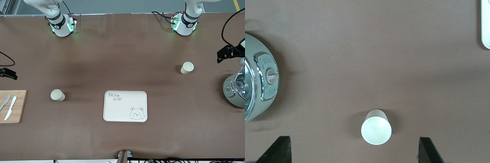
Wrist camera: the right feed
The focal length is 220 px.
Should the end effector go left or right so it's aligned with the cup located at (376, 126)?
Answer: right
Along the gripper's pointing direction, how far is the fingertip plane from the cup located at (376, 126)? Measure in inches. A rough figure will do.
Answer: 15
